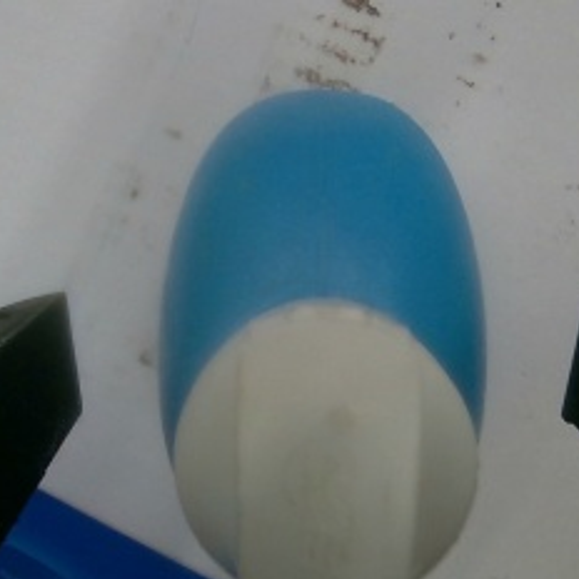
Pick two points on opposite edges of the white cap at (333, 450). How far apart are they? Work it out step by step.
Real size ≈ 3.4 cm
Edge pixels: (175, 450), (475, 450)
Size in pixels = 475 − 175 = 300 px
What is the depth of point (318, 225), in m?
0.075
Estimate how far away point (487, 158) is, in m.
0.227
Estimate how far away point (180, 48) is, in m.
0.232
